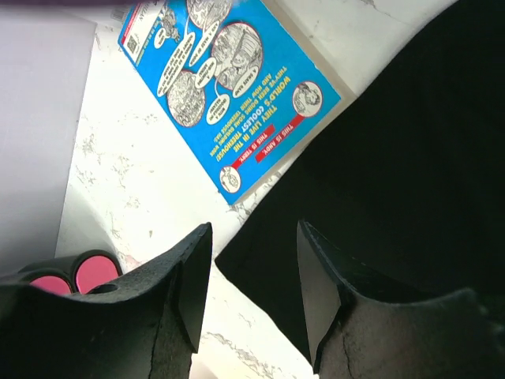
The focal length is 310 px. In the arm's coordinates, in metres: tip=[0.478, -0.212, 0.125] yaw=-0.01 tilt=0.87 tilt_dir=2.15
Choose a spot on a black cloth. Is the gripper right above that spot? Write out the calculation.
Black cloth: pixel (398, 181)
Going straight down, the gripper lands at: (331, 192)
Gap right in the image: about 0.047 m
Gap up in the image: about 0.012 m
Image right, in the arm's axes = (cos(yaw), sin(yaw)) = (cos(-0.01), sin(-0.01)) = (1.000, -0.010)
Image up, in the arm's axes = (-sin(yaw), cos(yaw)) = (0.010, 1.000)
Move = gap right * image right + gap up * image up = 0.047 * (1.000, -0.010) + 0.012 * (0.010, 1.000) = (0.047, 0.012) m
New position = tip + move = (0.478, -0.212) + (0.047, 0.012) = (0.525, -0.200) m
Distance to move = sqrt(0.047^2 + 0.012^2) = 0.049 m
Lined up (within 0.02 m)? 0.049 >= 0.02, so no
